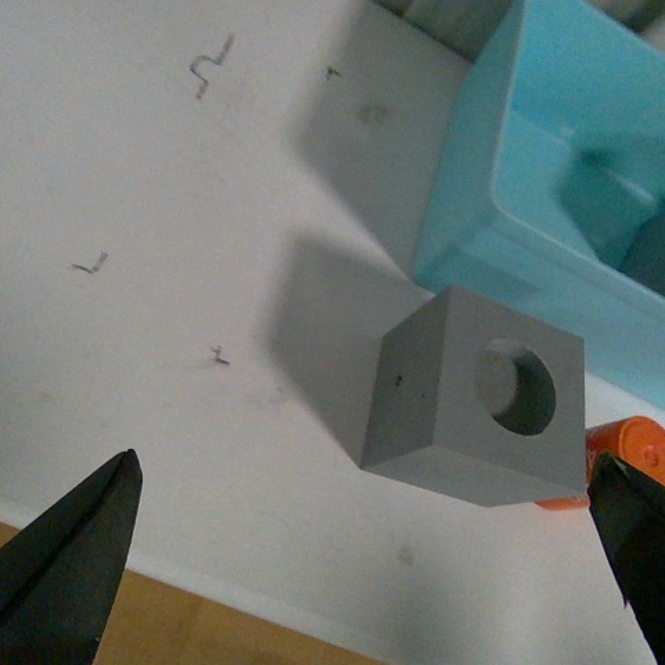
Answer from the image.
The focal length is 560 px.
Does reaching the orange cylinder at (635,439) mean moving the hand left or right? Right.
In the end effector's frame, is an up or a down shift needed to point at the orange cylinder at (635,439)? Down.
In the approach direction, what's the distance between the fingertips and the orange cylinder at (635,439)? About 15.1 cm.
